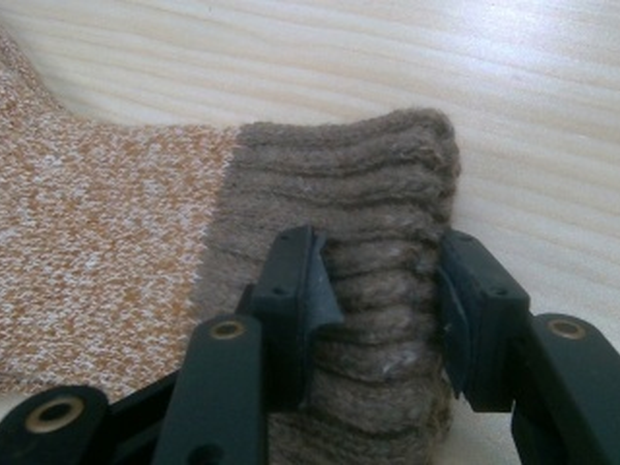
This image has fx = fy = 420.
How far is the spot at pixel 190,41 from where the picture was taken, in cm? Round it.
18 centimeters from the camera.

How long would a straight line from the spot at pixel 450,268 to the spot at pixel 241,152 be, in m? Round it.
It comes to 0.08 meters.

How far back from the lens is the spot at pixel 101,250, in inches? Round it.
Roughly 6 inches.

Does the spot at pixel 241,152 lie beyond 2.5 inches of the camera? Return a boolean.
true

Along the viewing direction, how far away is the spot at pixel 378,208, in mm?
95 millimeters from the camera.

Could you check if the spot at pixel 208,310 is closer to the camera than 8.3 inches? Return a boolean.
true

